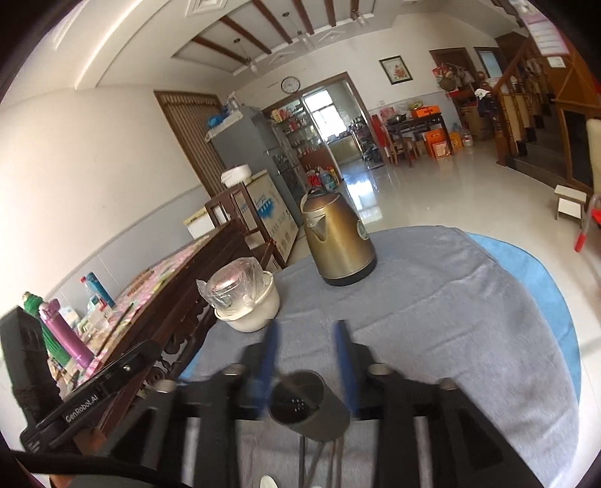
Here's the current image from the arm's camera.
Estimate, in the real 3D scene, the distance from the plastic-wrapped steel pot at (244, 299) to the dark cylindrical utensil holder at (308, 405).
Best guess: 31.5 centimeters.

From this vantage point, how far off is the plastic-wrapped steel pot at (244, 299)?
Its depth is about 49.8 centimeters.

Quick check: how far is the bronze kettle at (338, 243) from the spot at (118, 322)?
Roughly 67.7 centimeters.

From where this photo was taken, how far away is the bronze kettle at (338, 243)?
The depth is 49.8 centimeters.

